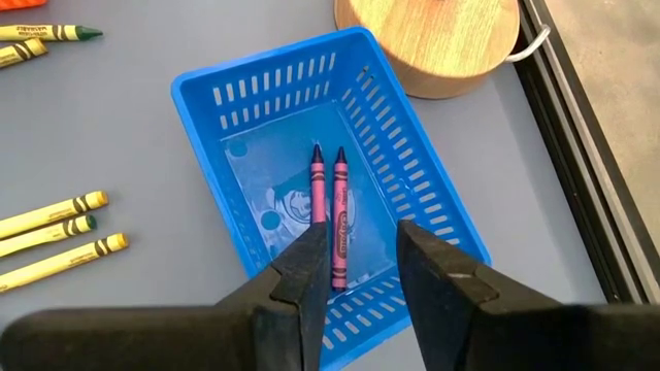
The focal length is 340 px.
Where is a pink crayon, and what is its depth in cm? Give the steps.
Position in the image: (340, 215)
Opposite edges: (338, 290), (342, 147)
Apparent size = √((342 − 338)² + (290 − 147)²) = 143 px
Physical size ≈ 8.9 cm
Distance = focal length × physical size / apparent size = 340 × 8.9 / 143 = 21.2 cm
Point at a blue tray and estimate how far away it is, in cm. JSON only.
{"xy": [312, 92], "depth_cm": 21.8}
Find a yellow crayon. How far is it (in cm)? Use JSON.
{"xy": [88, 253], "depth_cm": 17.8}
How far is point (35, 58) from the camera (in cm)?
20.2
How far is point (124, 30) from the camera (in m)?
0.218
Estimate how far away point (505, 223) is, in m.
0.245
